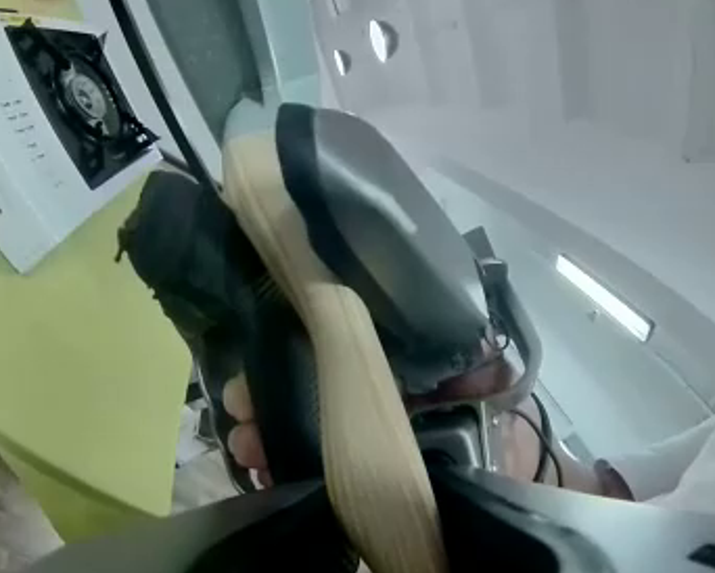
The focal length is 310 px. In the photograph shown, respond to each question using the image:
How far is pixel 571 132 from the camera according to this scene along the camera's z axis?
7.666ft

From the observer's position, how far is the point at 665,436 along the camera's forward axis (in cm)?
189.8

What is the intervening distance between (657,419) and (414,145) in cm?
387.6

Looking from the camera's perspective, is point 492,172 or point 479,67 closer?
point 492,172

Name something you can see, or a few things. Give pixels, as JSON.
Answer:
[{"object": "pan", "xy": [226, 3]}, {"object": "stove", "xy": [15, 128]}]

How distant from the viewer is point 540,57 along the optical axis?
8.898 feet

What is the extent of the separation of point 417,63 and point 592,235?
5.25 metres

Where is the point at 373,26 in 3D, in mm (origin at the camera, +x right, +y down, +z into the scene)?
(119, -3210, 3306)

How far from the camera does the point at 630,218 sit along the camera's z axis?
1308 mm

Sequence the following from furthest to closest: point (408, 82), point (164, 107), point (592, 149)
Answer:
point (408, 82) > point (592, 149) > point (164, 107)

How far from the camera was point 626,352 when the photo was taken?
2.42 meters

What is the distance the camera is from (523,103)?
10.857ft

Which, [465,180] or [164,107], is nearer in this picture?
[164,107]

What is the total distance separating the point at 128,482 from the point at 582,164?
2716mm

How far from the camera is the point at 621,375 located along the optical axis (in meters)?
2.46

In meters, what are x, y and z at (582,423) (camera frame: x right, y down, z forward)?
(2.121, 1.297, 2.392)

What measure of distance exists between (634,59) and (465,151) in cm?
172.6

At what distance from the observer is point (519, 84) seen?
3.21 m
